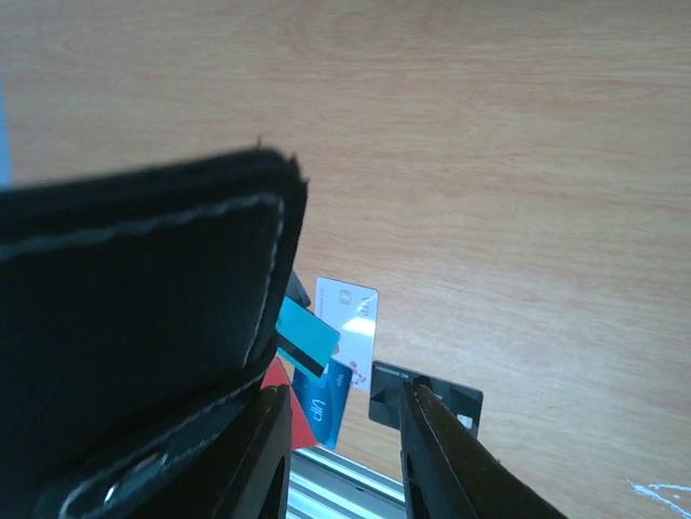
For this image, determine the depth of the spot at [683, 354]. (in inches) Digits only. 9.2
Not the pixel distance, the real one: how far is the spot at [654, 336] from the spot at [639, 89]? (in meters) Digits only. 0.136
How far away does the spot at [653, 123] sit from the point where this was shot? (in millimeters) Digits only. 220
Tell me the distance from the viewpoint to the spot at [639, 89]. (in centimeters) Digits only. 22.0
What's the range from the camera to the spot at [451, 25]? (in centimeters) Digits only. 25.8
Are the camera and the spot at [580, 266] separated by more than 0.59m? nope
